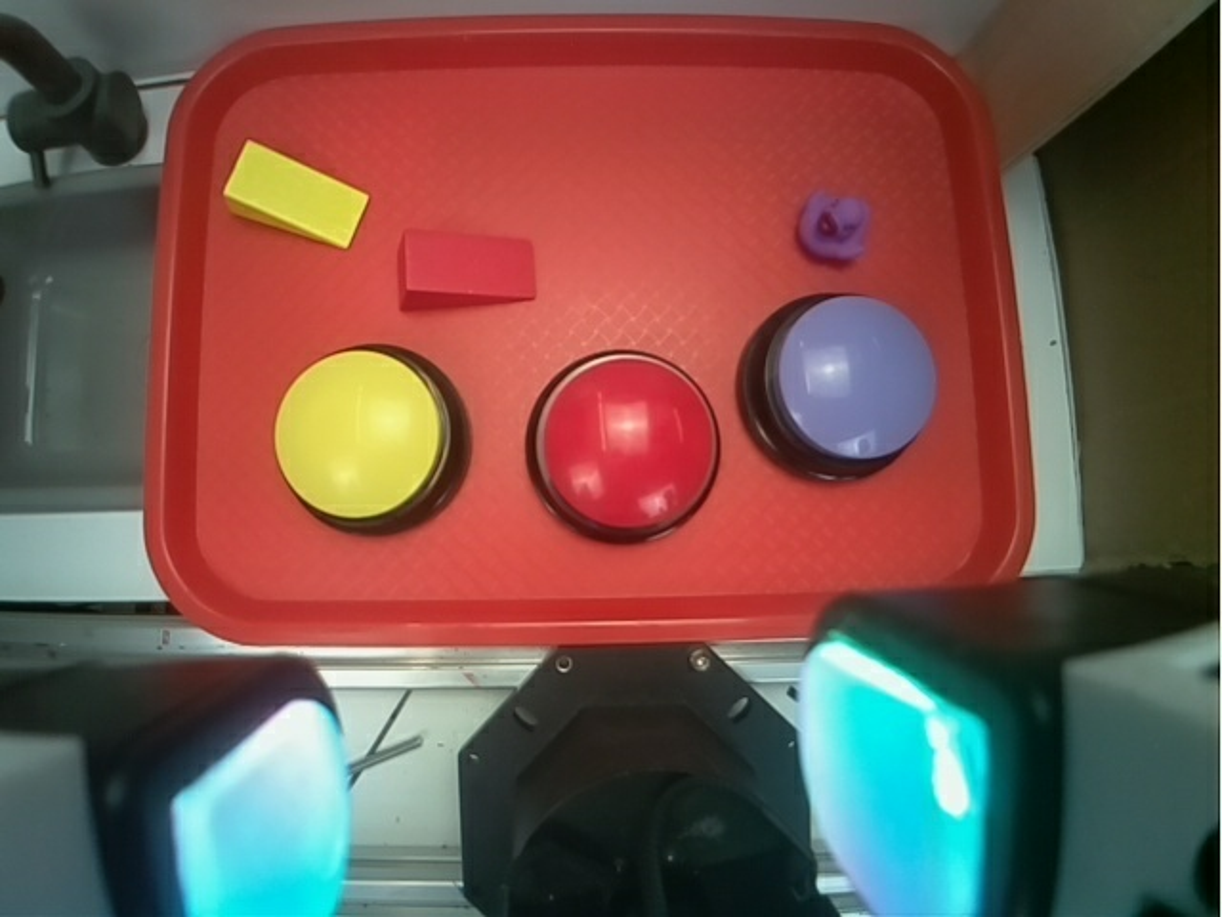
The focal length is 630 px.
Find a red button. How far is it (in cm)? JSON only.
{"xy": [623, 444], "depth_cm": 26.3}
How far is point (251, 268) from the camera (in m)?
0.29
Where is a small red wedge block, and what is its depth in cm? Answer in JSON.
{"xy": [463, 268], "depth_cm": 28.0}
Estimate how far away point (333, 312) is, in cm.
29.4
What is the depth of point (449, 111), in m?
0.30
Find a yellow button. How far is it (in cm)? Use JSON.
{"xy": [363, 436], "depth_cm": 25.6}
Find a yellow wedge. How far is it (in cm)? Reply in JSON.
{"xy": [293, 193], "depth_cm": 28.3}
